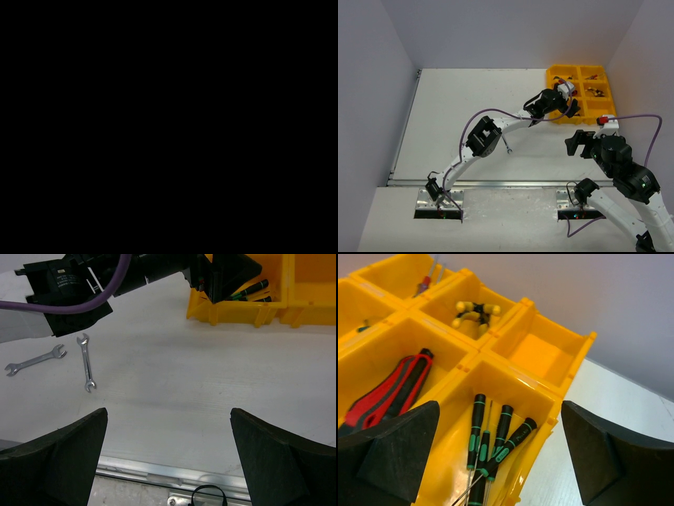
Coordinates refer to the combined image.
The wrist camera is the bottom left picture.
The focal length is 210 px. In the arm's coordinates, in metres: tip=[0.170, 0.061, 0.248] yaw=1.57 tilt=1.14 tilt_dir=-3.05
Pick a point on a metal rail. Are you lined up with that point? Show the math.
Metal rail: pixel (157, 474)
Where the gripper would land if lowered vertically: (197, 430)
Offset right in the picture: about -0.080 m
Offset up in the picture: about -0.079 m
Picture right, in the arm's axes = (cos(yaw), sin(yaw)) = (cos(1.57), sin(1.57)) = (0.001, 1.000)
Picture up, in the arm's axes = (-sin(yaw), cos(yaw)) = (-1.000, 0.001)
Move = offset right * picture right + offset up * picture up = -0.080 * (0.001, 1.000) + (-0.079) * (-1.000, 0.001) = (0.079, -0.080) m
Goal = tip + move = (0.170, 0.061) + (0.079, -0.080) = (0.249, -0.019) m
Distance to move = sqrt(0.079^2 + (-0.080)^2) = 0.112 m
Lined up (within 0.02 m)? 0.112 >= 0.02, so no
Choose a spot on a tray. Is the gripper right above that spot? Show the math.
Tray: pixel (231, 309)
Where the gripper would land if lowered vertically: (197, 430)
Offset right in the picture: about 0.077 m
Offset up in the picture: about 0.210 m
Picture right, in the arm's axes = (cos(yaw), sin(yaw)) = (cos(1.57), sin(1.57)) = (0.001, 1.000)
Picture up, in the arm's axes = (-sin(yaw), cos(yaw)) = (-1.000, 0.001)
Move = offset right * picture right + offset up * picture up = 0.077 * (0.001, 1.000) + 0.210 * (-1.000, 0.001) = (-0.210, 0.077) m
Goal = tip + move = (0.170, 0.061) + (-0.210, 0.077) = (-0.040, 0.138) m
Distance to move = sqrt((-0.210)^2 + 0.077^2) = 0.224 m
Lined up (within 0.02 m)? 0.224 >= 0.02, so no
